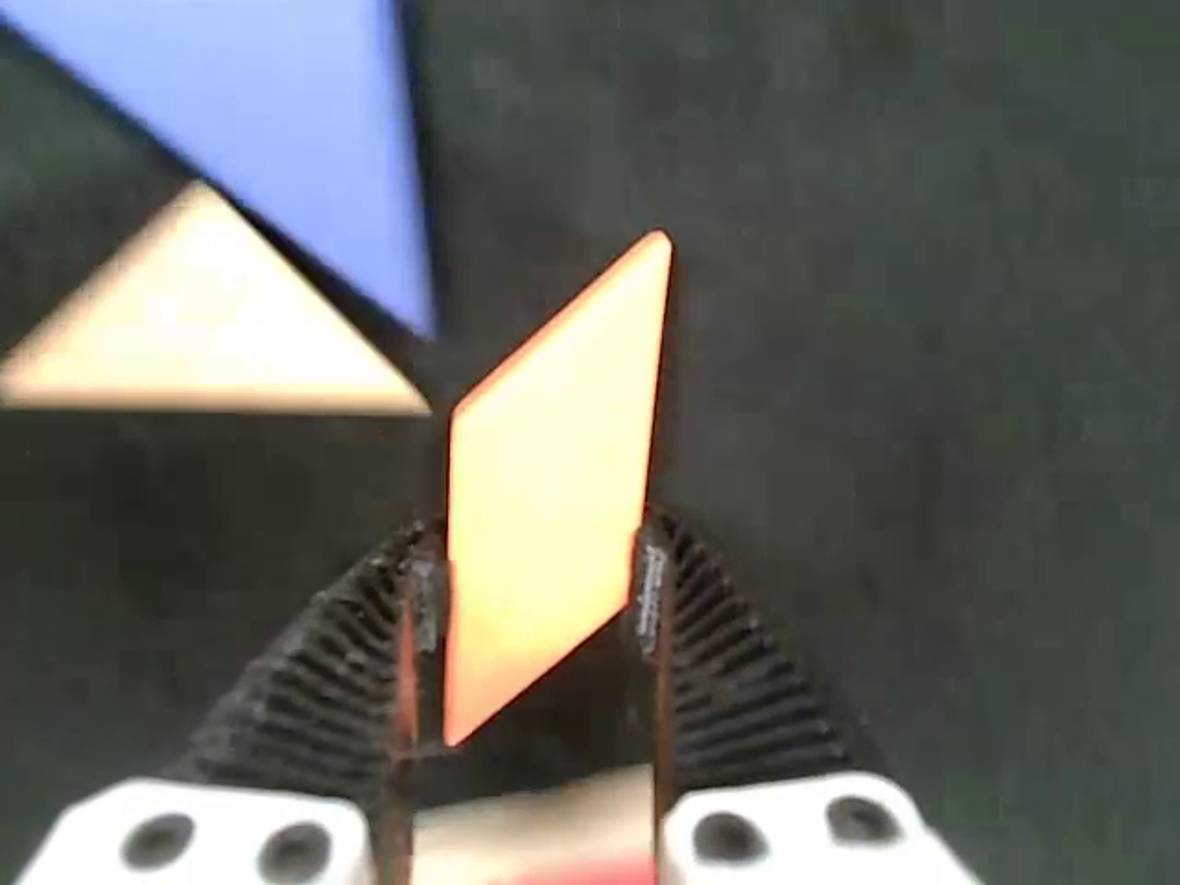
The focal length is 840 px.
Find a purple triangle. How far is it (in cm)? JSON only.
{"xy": [277, 131], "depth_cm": 10.1}
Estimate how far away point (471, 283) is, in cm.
11.2
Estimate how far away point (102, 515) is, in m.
0.119
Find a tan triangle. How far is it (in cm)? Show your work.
Position in the image: (201, 340)
Opposite edges: (214, 410), (218, 194)
Apparent span = √((218 - 214)² + (410 - 194)²) = 216 px
Real span ≈ 2.9 cm
Depth = focal length × real span / apparent span = 840 × 2.9 / 216 = 11.3 cm
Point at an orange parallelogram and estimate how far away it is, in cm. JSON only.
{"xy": [552, 443], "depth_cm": 11.4}
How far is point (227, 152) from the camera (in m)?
0.102
